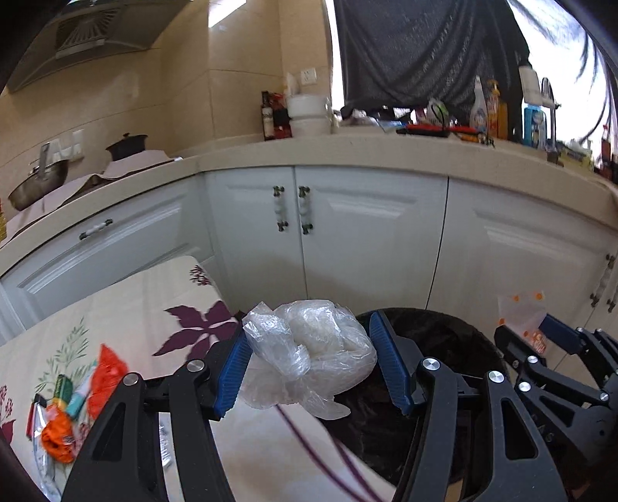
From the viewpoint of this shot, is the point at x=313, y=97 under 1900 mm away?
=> yes
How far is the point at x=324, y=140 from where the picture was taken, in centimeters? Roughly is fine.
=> about 42 cm
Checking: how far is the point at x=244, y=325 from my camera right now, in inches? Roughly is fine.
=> about 4 in
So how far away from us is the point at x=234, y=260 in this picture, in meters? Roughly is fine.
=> about 0.84 m
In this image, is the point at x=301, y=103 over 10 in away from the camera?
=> yes
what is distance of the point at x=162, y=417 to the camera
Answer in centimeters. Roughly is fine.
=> about 13 cm
